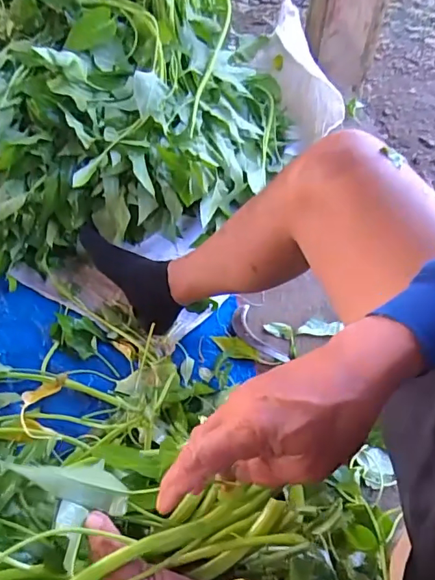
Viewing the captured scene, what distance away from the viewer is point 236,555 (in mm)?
356

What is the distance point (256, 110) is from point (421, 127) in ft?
3.104

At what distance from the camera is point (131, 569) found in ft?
1.105

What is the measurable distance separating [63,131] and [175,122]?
0.702ft

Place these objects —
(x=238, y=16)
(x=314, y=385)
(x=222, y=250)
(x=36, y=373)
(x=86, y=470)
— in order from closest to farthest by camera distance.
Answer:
(x=314, y=385) < (x=86, y=470) < (x=222, y=250) < (x=36, y=373) < (x=238, y=16)

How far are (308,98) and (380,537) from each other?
103.2 centimetres

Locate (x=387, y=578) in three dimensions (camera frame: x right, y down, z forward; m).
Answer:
(0.210, 0.358, 0.595)

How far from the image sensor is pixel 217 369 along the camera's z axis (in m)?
0.815

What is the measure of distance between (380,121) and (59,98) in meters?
1.318

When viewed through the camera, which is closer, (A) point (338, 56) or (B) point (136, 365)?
(B) point (136, 365)

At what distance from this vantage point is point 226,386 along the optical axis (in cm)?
80.2

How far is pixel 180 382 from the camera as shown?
80.1 centimetres

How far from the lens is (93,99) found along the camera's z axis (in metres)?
0.895

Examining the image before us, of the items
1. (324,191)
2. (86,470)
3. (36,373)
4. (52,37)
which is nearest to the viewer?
(86,470)

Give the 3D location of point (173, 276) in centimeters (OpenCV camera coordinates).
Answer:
(-7.6, -2.2, 82.0)

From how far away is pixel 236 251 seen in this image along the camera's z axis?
0.701 m

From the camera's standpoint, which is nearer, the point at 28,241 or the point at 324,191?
the point at 324,191

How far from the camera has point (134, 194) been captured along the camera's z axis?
0.954 m

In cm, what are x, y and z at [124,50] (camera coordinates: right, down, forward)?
(-17.8, -44.8, 92.2)

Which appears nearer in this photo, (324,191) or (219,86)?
(324,191)

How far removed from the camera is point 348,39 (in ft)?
4.531

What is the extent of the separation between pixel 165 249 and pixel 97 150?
24.7cm

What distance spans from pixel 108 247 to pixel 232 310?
0.853 feet
